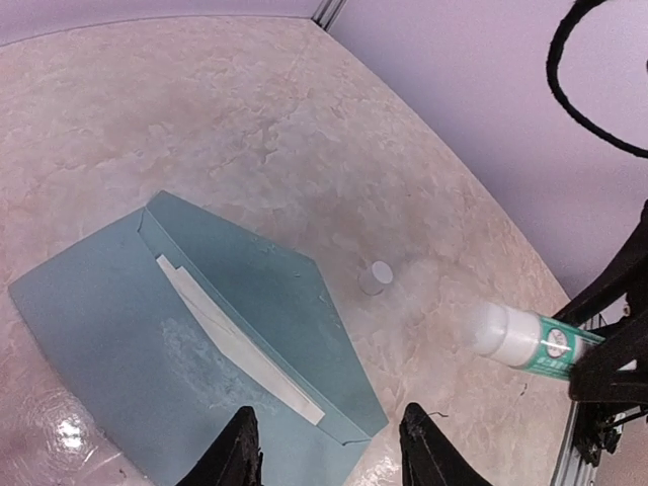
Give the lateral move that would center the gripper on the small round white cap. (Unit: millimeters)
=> right 39 millimeters
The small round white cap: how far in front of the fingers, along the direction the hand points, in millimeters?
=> about 168 millimeters
